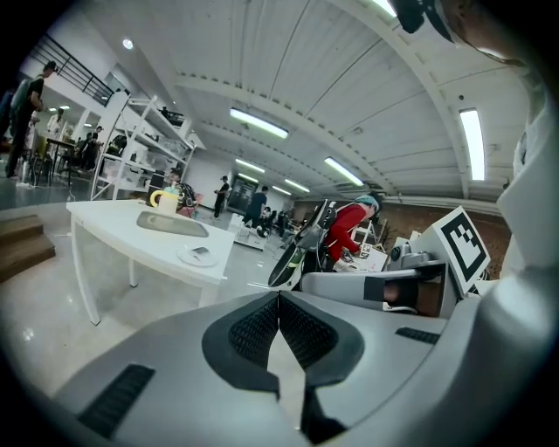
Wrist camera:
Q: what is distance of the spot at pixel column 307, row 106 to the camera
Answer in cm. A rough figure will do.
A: Estimated at 176cm.
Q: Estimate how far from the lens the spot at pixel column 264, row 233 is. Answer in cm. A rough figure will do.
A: 295cm.
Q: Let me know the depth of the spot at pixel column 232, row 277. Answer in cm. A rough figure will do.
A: Estimated at 170cm.
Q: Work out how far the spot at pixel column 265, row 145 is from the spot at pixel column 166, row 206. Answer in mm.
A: Roughly 3832mm in a straight line.
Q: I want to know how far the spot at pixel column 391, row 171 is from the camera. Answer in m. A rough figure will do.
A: Depth: 2.34m.
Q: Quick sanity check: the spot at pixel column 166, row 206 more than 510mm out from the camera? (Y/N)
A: Y
